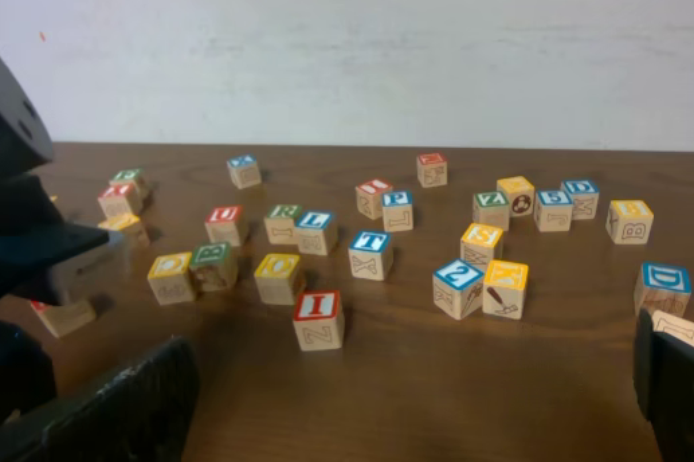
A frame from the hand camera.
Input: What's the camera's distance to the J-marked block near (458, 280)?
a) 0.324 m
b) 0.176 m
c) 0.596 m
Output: a
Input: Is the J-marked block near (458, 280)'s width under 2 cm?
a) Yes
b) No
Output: b
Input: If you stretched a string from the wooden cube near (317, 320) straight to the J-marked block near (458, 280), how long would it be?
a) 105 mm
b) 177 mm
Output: a
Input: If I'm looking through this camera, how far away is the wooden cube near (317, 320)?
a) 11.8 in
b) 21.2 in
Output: a
